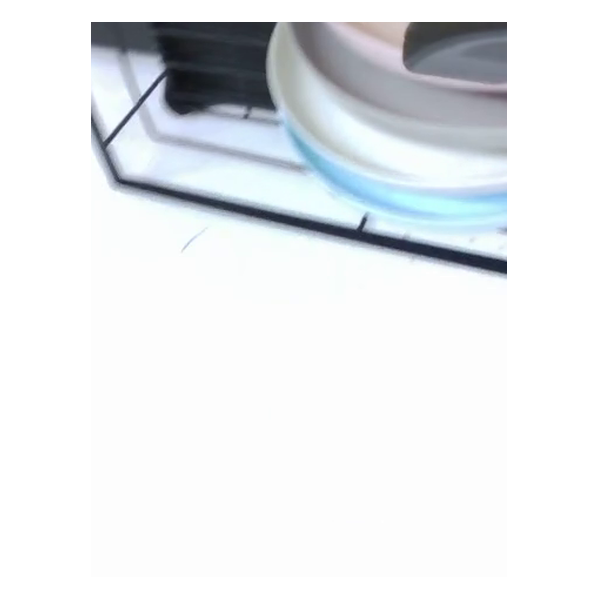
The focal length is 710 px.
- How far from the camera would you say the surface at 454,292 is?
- Around 44.6 centimeters.
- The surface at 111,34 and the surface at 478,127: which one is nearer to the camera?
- Going with the surface at 478,127.
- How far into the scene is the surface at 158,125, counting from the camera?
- It's roughly 62.1 centimeters from the lens.
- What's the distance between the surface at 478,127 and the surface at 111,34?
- 44.5 centimeters or so.
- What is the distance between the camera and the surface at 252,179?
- 56.0 centimeters, roughly.
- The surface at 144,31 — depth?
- I'd estimate 61.8 centimeters.
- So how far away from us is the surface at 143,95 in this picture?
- 62.3 centimeters.
